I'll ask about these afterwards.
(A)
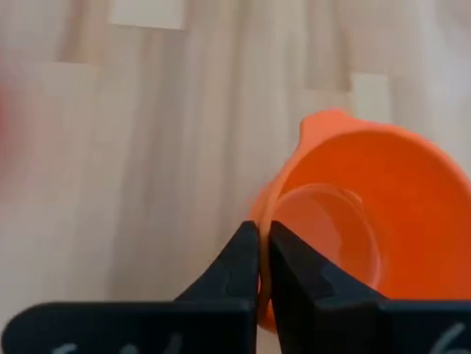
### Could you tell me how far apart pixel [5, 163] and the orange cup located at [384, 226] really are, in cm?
17.8 cm.

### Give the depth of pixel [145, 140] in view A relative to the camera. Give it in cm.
16.0 cm.

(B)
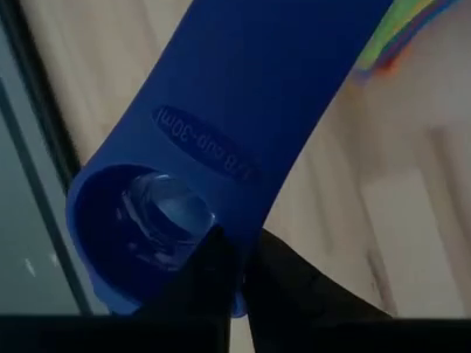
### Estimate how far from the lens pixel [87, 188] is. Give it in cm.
9.5 cm.

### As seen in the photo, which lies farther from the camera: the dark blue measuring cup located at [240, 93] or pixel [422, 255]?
Pixel [422, 255].

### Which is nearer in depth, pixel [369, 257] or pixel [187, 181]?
Pixel [187, 181].

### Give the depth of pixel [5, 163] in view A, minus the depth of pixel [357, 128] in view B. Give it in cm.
-13.6 cm.

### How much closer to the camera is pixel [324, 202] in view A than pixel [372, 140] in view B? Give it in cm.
14.0 cm.

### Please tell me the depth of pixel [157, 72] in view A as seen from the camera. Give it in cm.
17.0 cm.

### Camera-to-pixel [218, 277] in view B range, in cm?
7.2 cm.

